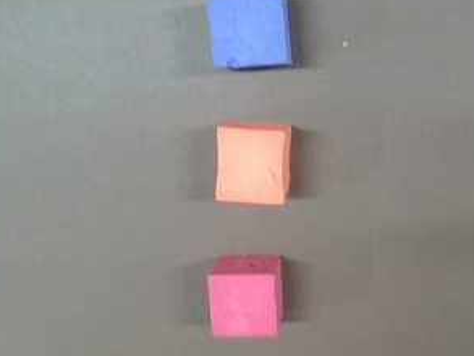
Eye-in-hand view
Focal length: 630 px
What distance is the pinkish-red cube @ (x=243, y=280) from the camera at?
approximately 21.7 in
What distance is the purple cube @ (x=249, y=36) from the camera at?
approximately 19.8 in
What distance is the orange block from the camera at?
approximately 21.6 in
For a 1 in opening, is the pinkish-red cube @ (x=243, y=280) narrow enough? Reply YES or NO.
NO
